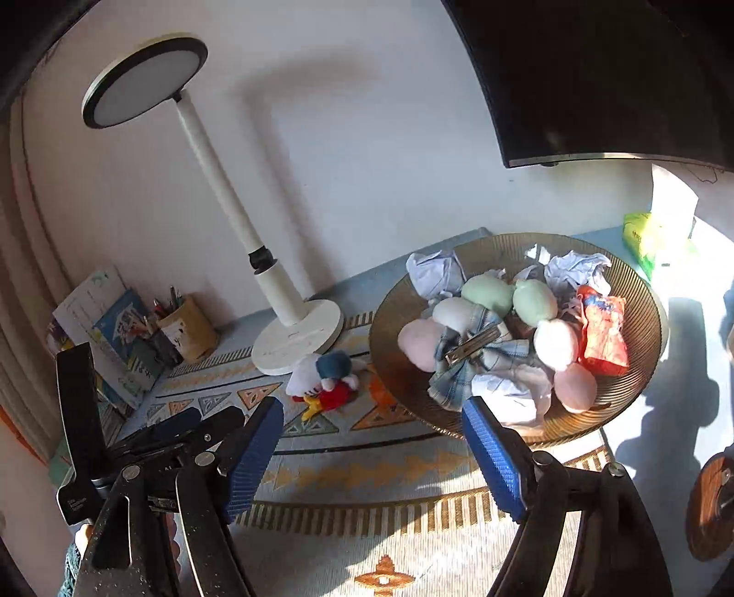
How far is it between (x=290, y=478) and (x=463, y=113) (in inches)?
19.76

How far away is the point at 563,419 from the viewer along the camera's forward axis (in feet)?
0.498

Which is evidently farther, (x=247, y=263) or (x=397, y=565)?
(x=247, y=263)

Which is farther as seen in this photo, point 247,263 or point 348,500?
point 247,263

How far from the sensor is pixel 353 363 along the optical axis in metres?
0.324

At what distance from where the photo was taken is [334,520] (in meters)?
0.197

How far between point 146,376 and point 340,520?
59.1 cm

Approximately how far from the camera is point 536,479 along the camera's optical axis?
64 mm

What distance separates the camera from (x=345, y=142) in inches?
13.49

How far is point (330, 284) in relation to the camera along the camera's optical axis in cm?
49.1

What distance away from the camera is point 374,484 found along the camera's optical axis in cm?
21.6

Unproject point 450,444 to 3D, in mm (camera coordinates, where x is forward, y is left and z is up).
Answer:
(220, -69, -101)

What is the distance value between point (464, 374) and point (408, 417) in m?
0.087

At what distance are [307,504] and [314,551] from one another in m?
0.048

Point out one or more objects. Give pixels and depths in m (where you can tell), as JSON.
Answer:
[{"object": "green pack", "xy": [642, 237]}, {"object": "bowl", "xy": [395, 294], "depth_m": 0.304}, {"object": "plush toy", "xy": [324, 377], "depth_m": 0.304}, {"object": "orange snack packet", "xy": [603, 333], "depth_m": 0.170}]

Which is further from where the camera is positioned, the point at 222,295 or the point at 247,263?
the point at 222,295

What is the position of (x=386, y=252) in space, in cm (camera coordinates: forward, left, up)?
(45.0, -2.6, 11.8)

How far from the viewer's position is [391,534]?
0.174 metres
